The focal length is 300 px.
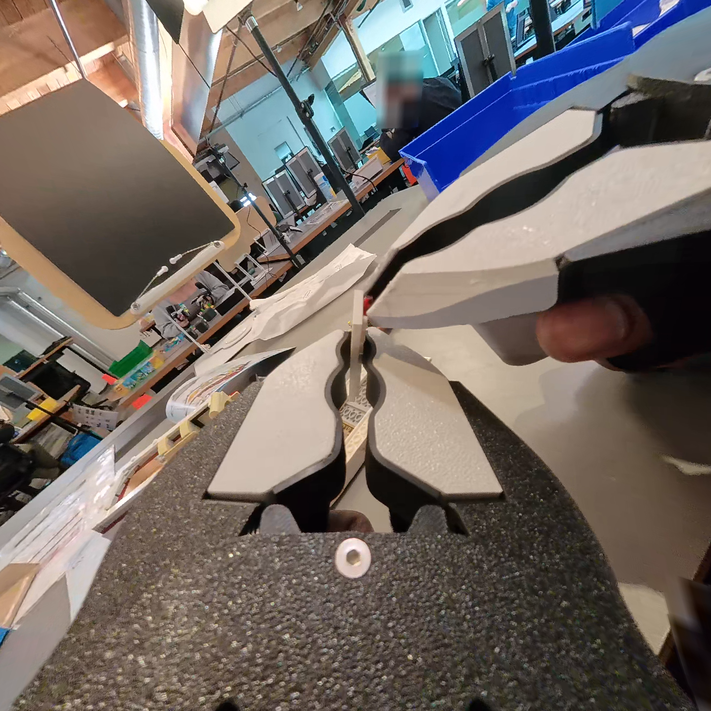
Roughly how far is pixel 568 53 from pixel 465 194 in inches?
18.38

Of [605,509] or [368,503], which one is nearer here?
[605,509]

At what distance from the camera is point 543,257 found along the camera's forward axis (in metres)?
0.071

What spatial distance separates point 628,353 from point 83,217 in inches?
29.93

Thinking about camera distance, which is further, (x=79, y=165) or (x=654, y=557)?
(x=79, y=165)

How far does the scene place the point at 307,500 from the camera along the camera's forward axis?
0.230 ft

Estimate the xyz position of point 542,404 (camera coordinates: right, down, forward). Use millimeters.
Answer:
(109, 29, 174)

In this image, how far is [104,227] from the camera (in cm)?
54.1

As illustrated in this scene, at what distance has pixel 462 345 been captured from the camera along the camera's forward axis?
0.246 m

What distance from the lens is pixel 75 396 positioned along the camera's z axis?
3689 mm

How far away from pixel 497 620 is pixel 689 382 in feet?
0.568

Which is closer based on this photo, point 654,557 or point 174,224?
point 654,557

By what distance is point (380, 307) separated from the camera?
4.03 inches

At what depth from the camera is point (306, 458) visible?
2.79 inches

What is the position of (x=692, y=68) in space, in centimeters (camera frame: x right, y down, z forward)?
(8.9, -7.5, 7.8)

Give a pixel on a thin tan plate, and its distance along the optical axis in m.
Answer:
(358, 327), 0.112 m

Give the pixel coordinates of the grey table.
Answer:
(500, 385)

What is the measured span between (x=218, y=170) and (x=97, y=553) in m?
1.790

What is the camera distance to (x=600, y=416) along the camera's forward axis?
0.154 m
